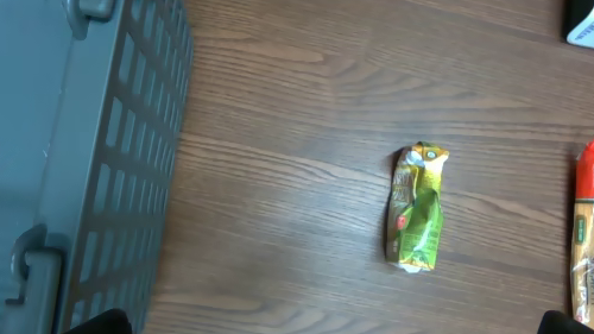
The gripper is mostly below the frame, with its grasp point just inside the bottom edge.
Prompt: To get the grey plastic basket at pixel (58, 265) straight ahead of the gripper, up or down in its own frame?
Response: down

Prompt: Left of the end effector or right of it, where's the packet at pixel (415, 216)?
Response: right

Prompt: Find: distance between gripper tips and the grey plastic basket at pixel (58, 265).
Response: 13.1 cm

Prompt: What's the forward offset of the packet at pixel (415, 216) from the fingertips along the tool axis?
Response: 27.2 cm

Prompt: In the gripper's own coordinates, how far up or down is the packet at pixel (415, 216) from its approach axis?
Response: 12.0 cm down

